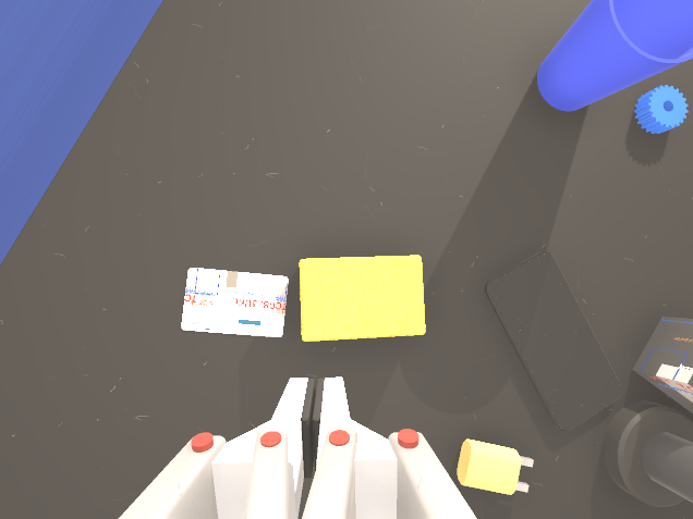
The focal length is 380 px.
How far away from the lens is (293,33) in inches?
13.86

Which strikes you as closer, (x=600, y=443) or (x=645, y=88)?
(x=600, y=443)

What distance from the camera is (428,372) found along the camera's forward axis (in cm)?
34.5

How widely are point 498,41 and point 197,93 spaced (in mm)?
295

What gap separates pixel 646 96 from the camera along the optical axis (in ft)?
1.246

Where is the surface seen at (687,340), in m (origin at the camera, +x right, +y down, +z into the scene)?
(0.306, 0.073, 0.339)

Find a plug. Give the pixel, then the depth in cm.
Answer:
(491, 467), 32.4 cm

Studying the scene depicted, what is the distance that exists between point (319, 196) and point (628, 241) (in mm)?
311

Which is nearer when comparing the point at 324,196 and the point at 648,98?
the point at 324,196

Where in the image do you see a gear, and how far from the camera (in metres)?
(660, 109), 0.374 metres

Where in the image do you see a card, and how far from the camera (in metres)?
[234,303], 0.328 metres

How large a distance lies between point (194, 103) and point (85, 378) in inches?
9.90

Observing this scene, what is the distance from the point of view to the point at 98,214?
0.321 metres

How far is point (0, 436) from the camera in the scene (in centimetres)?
30.0

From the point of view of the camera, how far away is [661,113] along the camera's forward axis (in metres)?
0.374

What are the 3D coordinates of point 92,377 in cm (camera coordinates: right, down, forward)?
(-21.0, 9.7, 31.1)

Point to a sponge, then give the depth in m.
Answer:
(361, 297), 0.307 m

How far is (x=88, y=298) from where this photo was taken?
0.315 metres

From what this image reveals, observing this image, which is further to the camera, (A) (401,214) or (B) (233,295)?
(A) (401,214)

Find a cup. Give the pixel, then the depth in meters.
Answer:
(610,56), 0.290 meters

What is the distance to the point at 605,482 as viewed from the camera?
1.171 ft

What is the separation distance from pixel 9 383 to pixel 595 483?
1.713 ft
